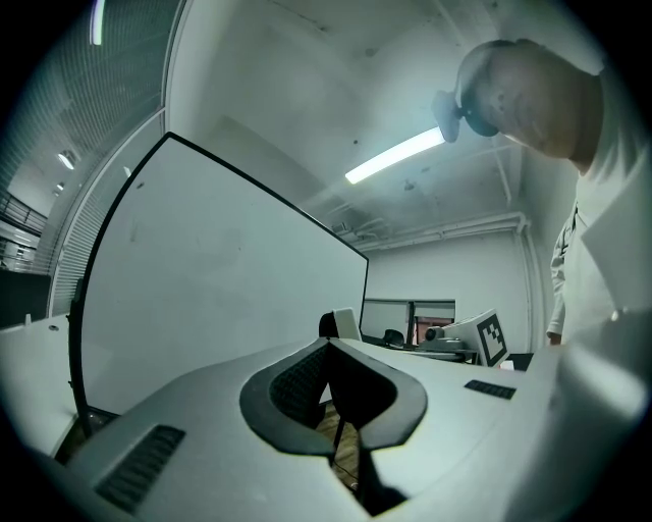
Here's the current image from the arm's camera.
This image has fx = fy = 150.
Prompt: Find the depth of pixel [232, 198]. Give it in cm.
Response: 45.2 centimeters.

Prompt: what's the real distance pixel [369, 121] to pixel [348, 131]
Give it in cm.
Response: 32.0 centimeters.

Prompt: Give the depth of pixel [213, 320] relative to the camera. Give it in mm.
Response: 380 millimeters.

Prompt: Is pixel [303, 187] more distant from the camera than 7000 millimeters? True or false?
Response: False.

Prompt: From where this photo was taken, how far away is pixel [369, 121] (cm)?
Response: 159.0 centimeters.

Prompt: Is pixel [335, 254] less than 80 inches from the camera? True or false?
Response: True.

